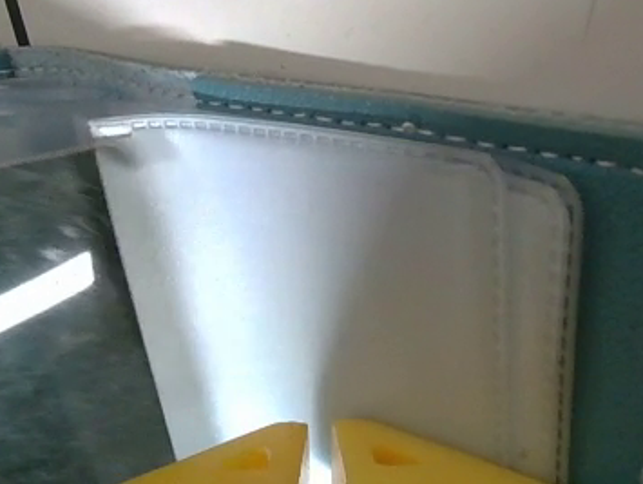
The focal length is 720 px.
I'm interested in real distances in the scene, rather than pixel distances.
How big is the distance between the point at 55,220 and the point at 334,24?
4.6 centimetres

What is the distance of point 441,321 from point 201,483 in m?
0.029

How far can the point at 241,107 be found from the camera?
3.16 inches

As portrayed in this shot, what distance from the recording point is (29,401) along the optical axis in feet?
0.344

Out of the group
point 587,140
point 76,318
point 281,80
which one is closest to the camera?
point 587,140

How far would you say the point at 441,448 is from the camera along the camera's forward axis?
0.266 feet

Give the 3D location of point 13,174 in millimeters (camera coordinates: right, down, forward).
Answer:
(-38, -8, 88)

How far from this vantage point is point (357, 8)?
6.9 centimetres

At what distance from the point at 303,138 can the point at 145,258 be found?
3.4cm

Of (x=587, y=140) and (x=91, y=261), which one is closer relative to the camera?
(x=587, y=140)

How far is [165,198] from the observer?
0.294 ft

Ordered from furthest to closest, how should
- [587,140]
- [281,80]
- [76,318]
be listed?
[76,318], [281,80], [587,140]

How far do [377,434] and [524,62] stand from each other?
4.6 cm

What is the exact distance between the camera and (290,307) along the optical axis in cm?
8.6

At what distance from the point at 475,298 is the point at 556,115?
0.064 ft

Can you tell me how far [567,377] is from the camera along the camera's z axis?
2.69 inches

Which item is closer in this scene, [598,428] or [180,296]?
[598,428]

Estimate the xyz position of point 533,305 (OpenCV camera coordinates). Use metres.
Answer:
(0.020, 0.006, 0.067)

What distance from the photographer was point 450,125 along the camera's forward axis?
6.6cm

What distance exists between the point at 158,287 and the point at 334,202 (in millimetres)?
34

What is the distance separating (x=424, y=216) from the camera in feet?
0.229

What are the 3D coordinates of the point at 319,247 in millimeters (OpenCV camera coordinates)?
(0, 1, 79)

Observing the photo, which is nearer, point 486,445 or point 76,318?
point 486,445
